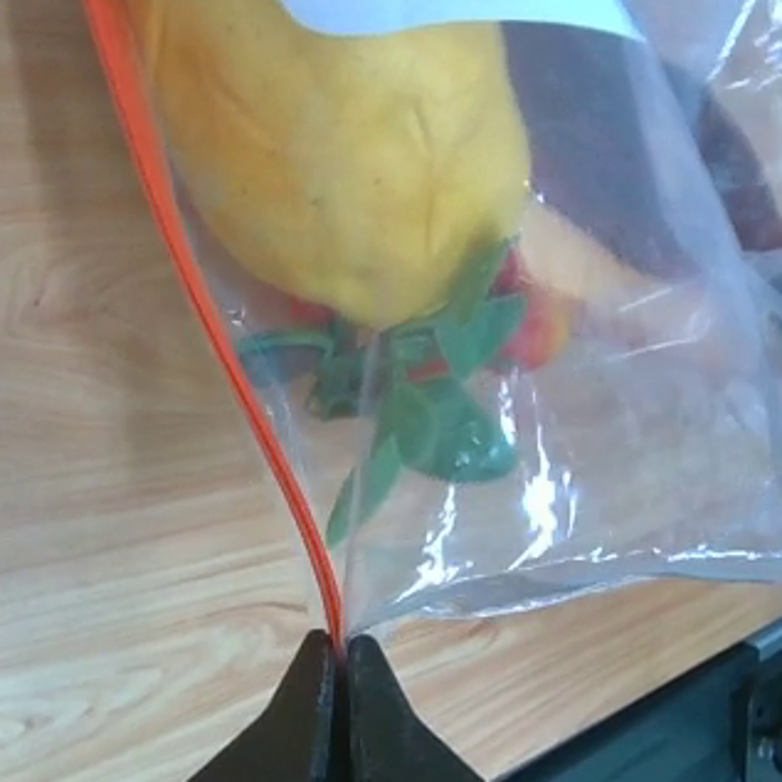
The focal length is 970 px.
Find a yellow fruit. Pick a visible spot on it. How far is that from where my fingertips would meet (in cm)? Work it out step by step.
Where the fingertips would meet: pixel (339, 660), depth ~ 14.9 cm
Yellow fruit: pixel (349, 168), depth ~ 17.2 cm
Forward = object depth - fingertip depth = 17.2 - 14.9 = 2.3 cm
Right of the fingertips ~ 0.2 cm
Down from the fingertips ~ -8.5 cm
Total distance = sqrt(forward**2 + right**2 + down**2) = sqrt(2.3**2 + 0.2**2 + (-8.5)**2) = 8.8 cm
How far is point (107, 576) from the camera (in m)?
0.23
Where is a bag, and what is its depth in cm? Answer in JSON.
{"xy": [509, 193], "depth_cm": 18.6}
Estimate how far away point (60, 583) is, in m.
0.22
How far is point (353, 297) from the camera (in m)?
0.18
